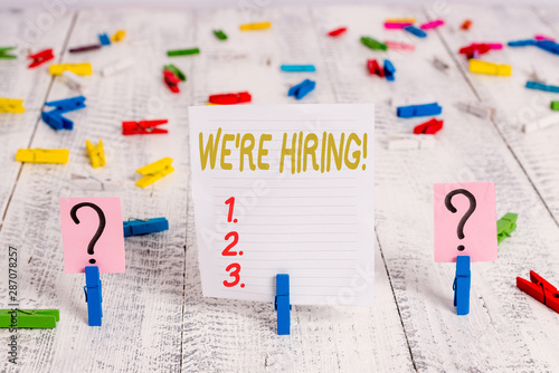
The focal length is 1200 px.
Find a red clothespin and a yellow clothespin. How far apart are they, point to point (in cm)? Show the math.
Red clothespin: pixel (143, 127), depth ~ 90.4 cm
Yellow clothespin: pixel (43, 155), depth ~ 86.4 cm
Gap in the image plane ~ 7.1 cm
Depth gap = 90.4 - 86.4 = 4.0 cm
Total distance = sqrt(gap in the image plane**2 + depth gap**2) = sqrt(7.1**2 + 4.0**2) = 8.1 cm
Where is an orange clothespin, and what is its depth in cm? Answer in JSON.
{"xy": [154, 171], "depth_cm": 84.9}
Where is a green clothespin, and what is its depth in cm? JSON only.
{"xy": [182, 51], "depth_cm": 103.5}
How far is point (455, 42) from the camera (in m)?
1.063
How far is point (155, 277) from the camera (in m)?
0.745
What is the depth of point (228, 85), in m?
0.978
